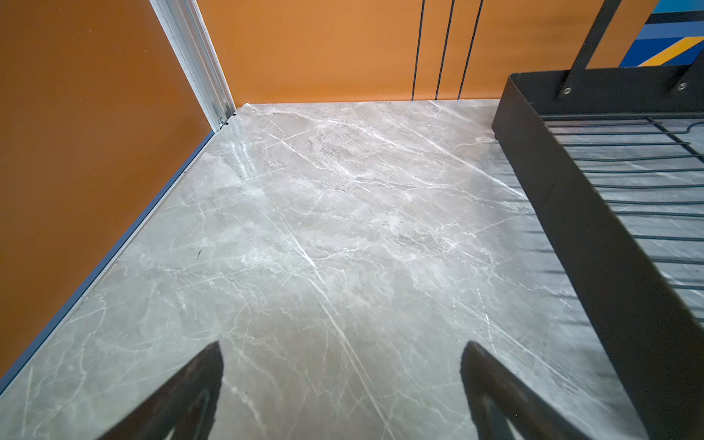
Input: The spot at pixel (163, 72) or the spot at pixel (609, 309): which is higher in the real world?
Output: The spot at pixel (163, 72).
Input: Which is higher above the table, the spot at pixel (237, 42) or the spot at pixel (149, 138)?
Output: The spot at pixel (237, 42).
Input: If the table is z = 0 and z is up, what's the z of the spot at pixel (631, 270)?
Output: About 6.0 cm.
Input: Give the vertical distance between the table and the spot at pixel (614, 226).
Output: About 6.6 cm.
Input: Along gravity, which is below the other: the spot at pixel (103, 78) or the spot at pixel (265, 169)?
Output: The spot at pixel (265, 169).
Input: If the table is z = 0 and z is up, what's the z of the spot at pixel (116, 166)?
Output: About 2.8 cm.
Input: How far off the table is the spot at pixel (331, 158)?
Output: About 0.0 cm.
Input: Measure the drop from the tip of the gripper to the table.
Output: About 7.3 cm.
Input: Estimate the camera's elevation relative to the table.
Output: About 17.6 cm.
